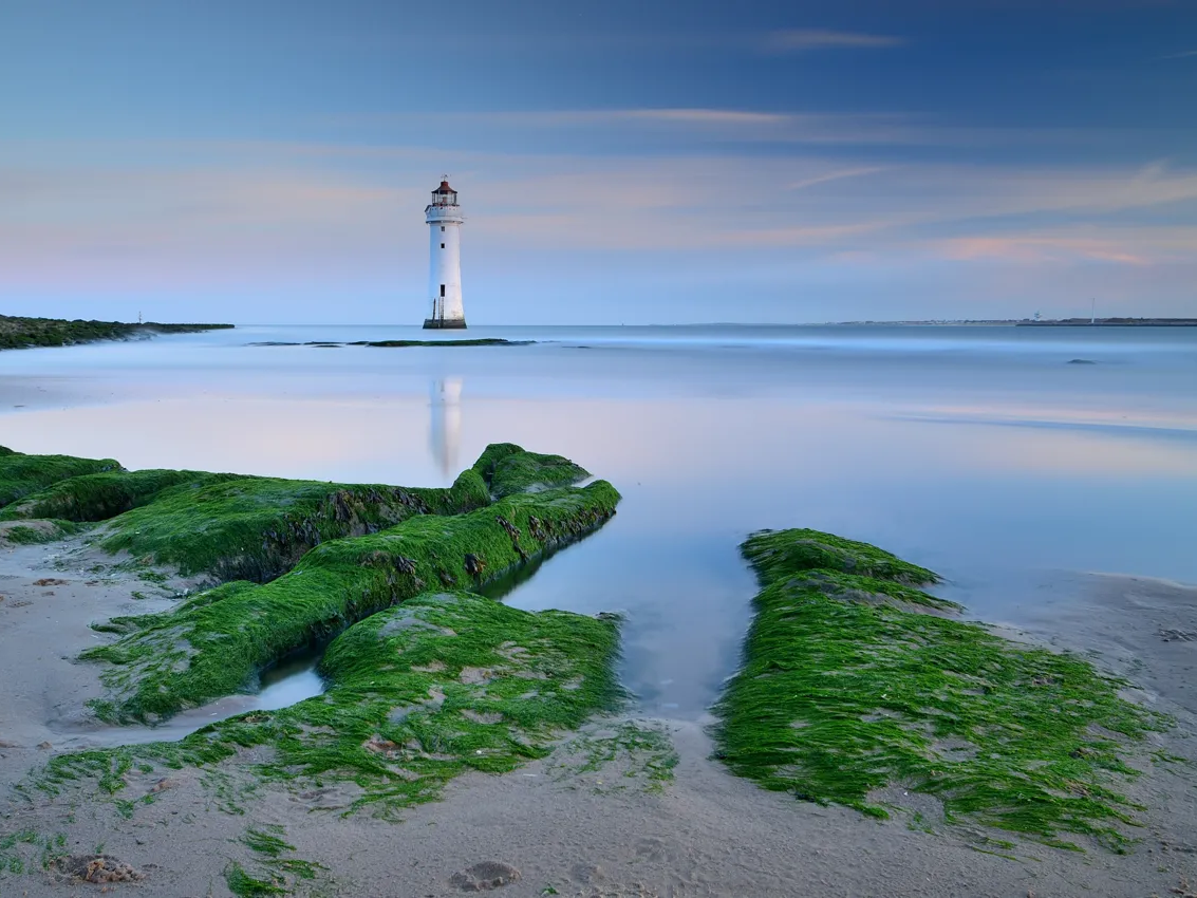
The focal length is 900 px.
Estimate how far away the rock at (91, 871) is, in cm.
362.5
